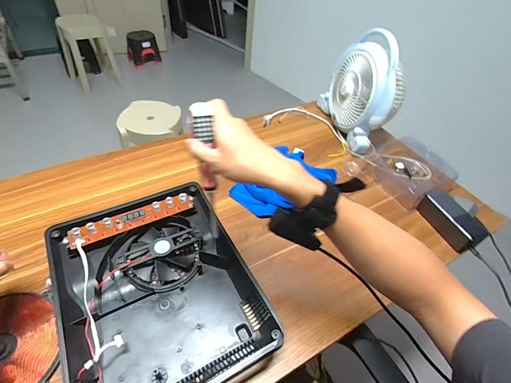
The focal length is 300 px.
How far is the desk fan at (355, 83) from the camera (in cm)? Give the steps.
Endpoints: (396, 39), (335, 127)
True span ≈ 28.3 cm
Span in the image = sqrt((396 - 335)^2 + (127 - 39)^2) = 107 px
Distance = focal length * true span / span in the image = 300 * 28.3 / 107 = 79.3 cm
